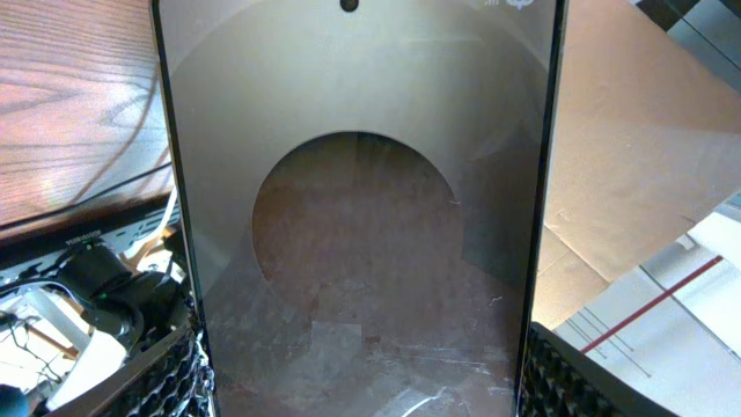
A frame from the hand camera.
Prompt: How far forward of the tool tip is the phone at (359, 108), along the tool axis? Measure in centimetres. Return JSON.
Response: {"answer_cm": 0.8}

